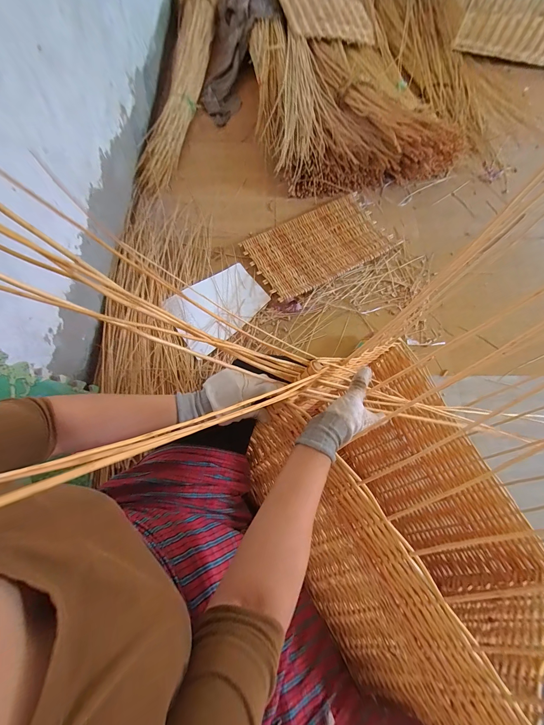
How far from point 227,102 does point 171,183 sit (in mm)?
588

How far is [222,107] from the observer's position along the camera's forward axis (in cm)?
143.0

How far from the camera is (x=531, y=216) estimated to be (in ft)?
3.837

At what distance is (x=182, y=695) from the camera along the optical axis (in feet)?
0.699

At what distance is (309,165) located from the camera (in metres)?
1.128

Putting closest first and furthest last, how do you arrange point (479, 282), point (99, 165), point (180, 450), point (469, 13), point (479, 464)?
point (180, 450) → point (479, 464) → point (99, 165) → point (479, 282) → point (469, 13)

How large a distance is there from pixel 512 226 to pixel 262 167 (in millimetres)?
1071

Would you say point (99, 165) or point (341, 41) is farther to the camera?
point (341, 41)

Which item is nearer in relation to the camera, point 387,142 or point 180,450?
point 180,450

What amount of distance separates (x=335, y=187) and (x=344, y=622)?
4.590ft

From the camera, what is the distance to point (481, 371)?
39.31 inches

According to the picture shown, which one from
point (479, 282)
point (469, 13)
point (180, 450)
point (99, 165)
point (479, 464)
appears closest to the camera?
point (180, 450)

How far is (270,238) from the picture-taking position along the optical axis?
1145 millimetres

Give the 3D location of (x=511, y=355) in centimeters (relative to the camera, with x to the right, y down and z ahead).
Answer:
(82.1, -2.5, 99.5)

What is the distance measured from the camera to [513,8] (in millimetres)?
1429

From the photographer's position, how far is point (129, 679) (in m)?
0.181

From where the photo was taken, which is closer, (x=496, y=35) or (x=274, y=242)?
(x=274, y=242)

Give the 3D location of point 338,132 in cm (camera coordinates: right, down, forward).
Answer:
(24.2, -84.0, 105.7)

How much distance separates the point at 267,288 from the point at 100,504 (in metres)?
0.886

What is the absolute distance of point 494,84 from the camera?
1432 mm

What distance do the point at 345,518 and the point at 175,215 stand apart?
48.16 inches

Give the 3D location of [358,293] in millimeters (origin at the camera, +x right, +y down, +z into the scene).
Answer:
(318, -254, 1070)

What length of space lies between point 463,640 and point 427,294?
96.7cm
